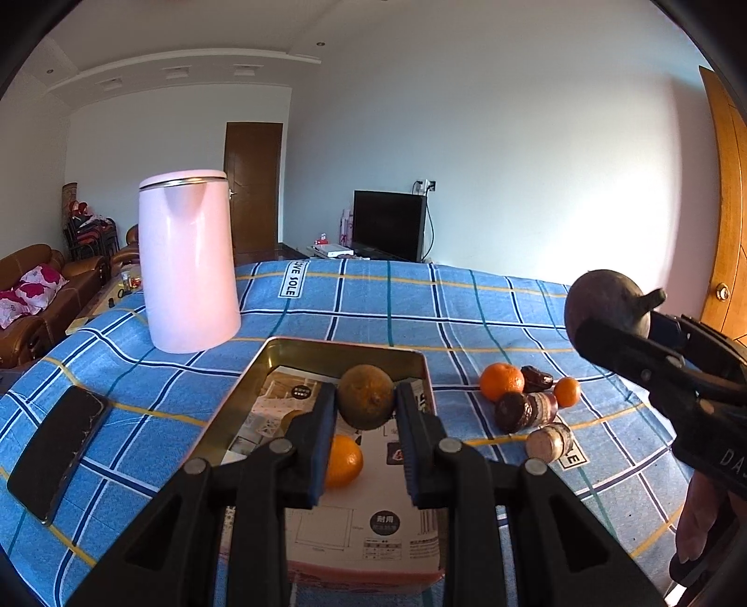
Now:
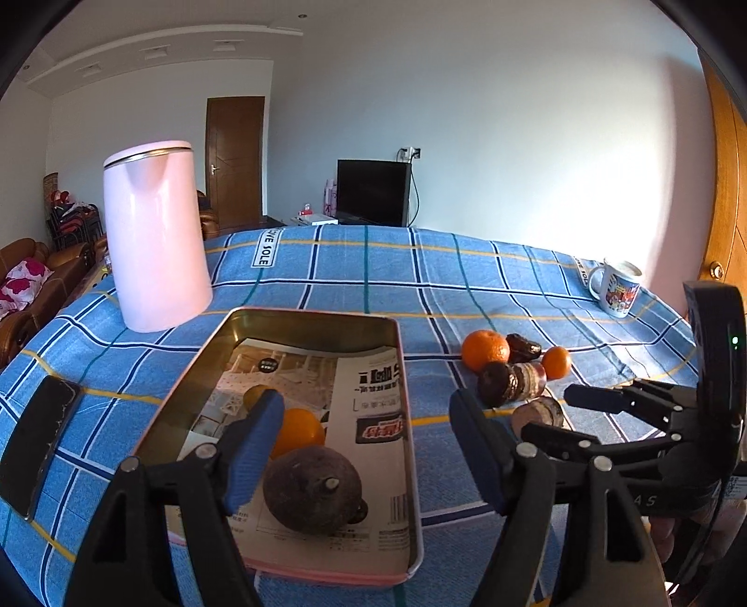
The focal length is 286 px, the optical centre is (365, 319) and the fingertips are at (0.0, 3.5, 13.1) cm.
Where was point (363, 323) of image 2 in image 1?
[392, 356]
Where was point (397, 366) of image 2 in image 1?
[423, 396]
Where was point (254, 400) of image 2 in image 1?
[291, 420]
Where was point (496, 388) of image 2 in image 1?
[512, 416]
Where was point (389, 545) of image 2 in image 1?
[420, 553]
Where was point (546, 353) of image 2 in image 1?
[557, 383]
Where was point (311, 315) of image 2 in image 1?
[343, 347]
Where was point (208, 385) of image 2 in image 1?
[244, 408]
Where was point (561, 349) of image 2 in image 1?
[571, 379]
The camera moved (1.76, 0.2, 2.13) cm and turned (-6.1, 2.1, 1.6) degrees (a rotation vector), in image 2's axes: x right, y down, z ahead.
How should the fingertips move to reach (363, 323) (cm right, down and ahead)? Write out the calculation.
In image 1: (392, 356)
Lens distortion: small
Corrected for the turn = (392, 356) rotated by (6.1, -2.1, -1.6) degrees = (382, 325)
Parallax in x = 382 - 363 = 19 px
Pixels from centre = 382 - 365 = 17 px
Depth = (focal length * move right - pixels from centre * move ahead) / parallax = (286 * 1.76 - 17 * 2.13) / 19 = (503.36 - 36.21) / 19 = 467.15 / 19 = 24.6 cm
Right of the camera = (x - centre x) * depth / focal length = (363 - 365) * 24.6 / 286 = -0.2 cm
Down from the camera = (y - centre y) * depth / focal length = (323 - 319) * 24.6 / 286 = 0.3 cm
From the fingertips = (right, down, depth) - fingertips = (-0.2, 0.3, 24.6) - (0.0, 3.5, 13.1) = (-0.2, -3.2, 11.5) cm
Would closing now pinch that exact spot? no
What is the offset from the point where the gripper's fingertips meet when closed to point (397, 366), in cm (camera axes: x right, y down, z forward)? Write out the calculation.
In image 1: (423, 396)
Lens distortion: too large to triangulate
Depth by eye ~ 23.2 cm
Right of the camera = (x - centre x) * depth / focal length = (397 - 365) * 23.2 / 286 = 2.6 cm
Down from the camera = (y - centre y) * depth / focal length = (366 - 319) * 23.2 / 286 = 3.8 cm
From the fingertips = (right, down, depth) - fingertips = (2.6, 3.8, 23.2) - (0.0, 3.5, 13.1) = (2.6, 0.3, 10.1) cm
Would closing now pinch that exact spot? no
